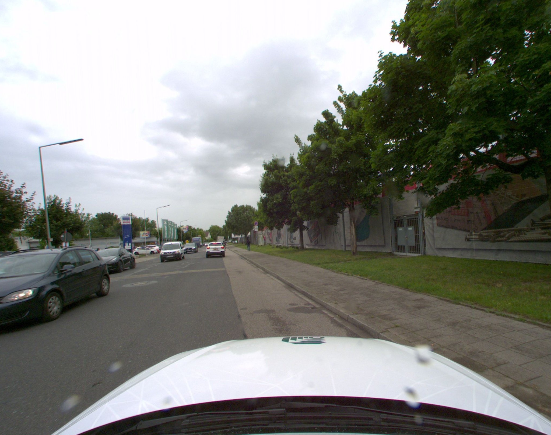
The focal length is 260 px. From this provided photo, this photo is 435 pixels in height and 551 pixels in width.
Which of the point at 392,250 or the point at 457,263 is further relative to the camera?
the point at 392,250

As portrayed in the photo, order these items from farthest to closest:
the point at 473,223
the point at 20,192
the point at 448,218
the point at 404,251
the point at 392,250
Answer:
the point at 20,192
the point at 392,250
the point at 404,251
the point at 448,218
the point at 473,223

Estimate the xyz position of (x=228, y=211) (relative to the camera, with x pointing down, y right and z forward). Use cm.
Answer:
(-124, -1152, 6824)

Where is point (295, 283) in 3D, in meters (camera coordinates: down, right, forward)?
(2.19, 0.68, 8.52)

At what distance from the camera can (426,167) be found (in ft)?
22.9

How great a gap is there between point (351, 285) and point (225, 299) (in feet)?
11.7

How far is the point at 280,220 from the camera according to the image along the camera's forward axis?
23122 millimetres

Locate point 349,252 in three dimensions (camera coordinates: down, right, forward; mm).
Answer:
(2330, 5063, 17076)

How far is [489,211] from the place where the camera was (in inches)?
356

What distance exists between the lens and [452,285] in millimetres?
5740

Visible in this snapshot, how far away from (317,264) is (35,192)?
59.1 feet

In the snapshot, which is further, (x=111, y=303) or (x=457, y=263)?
(x=457, y=263)

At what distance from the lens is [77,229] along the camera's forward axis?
1036 inches

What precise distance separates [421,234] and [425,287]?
753cm

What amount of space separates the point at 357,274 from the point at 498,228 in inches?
214

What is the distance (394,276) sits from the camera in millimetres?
7572

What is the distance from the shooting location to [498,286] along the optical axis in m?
5.19

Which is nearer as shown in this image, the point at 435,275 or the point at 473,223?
the point at 435,275

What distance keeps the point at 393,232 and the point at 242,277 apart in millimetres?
8914

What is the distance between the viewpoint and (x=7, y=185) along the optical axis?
17.4 metres

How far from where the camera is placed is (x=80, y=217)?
87.1ft

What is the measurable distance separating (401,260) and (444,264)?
6.75 feet

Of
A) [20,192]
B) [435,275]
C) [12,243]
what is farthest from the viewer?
[12,243]
